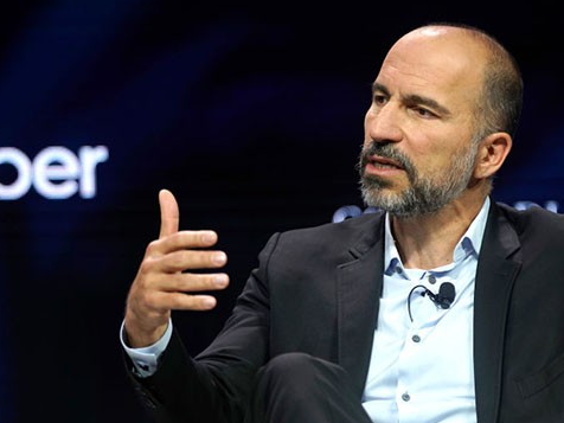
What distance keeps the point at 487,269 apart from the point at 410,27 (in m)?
2.90

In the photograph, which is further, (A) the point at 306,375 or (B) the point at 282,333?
(B) the point at 282,333

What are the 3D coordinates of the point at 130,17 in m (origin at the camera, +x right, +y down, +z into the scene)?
(-0.41, -0.53, 8.24)

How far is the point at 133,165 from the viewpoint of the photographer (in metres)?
8.20

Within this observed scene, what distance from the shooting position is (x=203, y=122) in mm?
8181

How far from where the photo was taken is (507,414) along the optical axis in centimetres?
501

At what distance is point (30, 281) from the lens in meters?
8.30

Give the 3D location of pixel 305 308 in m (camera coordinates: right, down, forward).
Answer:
(0.04, 0.17, 5.42)

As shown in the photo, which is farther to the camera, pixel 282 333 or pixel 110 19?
pixel 110 19

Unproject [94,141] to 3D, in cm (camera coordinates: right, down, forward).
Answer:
(-51, -19, 821)

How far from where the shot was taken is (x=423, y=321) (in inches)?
207

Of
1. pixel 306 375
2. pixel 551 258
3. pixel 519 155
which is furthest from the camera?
pixel 519 155

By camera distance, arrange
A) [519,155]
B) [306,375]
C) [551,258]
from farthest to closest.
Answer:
[519,155]
[551,258]
[306,375]

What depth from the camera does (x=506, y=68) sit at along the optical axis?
5.63m

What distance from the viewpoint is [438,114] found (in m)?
5.41

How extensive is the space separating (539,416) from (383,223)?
0.73m

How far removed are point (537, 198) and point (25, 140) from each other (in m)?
1.39

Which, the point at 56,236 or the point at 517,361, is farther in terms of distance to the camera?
the point at 56,236

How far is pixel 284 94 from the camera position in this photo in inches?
321

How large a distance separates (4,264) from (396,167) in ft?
10.1

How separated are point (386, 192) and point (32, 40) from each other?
3.08 m

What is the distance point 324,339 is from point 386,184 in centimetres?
30

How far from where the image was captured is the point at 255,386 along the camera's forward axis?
4620mm
